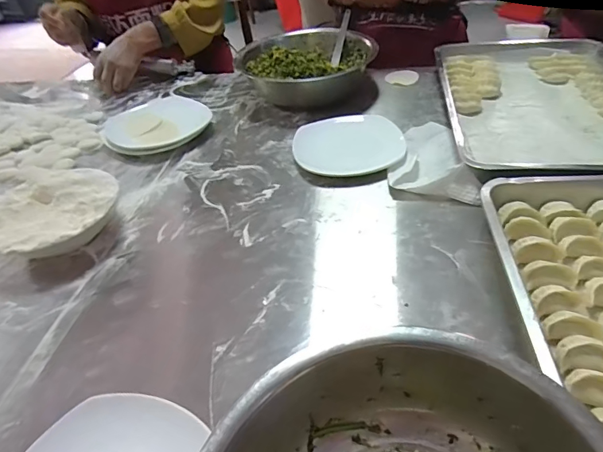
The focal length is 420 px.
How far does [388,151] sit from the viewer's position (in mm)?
666

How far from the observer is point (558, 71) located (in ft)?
2.789

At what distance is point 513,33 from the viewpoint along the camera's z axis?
1403 millimetres

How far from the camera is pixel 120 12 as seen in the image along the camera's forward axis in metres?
1.132

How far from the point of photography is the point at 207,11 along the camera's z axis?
1.052m

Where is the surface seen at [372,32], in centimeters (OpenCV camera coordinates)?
(18.4, -49.9, 108.7)

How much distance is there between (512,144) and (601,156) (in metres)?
0.130

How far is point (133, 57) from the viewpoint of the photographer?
1015 mm

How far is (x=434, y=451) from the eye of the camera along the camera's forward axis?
1.135 feet

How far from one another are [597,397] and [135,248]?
0.555 metres

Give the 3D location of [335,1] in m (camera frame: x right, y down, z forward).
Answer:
(0.087, -0.566, 1.065)

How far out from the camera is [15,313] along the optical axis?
521 millimetres

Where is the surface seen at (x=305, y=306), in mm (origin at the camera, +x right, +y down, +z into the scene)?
(6, 91, 481)

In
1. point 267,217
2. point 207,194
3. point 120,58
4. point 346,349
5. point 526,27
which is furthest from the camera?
point 526,27

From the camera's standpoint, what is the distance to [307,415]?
0.348m

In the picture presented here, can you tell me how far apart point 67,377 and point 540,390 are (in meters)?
0.438

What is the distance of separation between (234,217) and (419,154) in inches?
12.20

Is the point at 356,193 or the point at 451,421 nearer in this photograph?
the point at 451,421

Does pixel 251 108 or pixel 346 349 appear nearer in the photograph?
pixel 346 349

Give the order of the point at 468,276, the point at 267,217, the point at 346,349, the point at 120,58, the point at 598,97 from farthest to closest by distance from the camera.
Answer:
the point at 120,58 > the point at 598,97 > the point at 267,217 > the point at 468,276 > the point at 346,349

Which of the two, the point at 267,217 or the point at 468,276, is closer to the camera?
the point at 468,276

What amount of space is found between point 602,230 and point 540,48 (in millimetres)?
601

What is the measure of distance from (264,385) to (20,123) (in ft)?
2.944
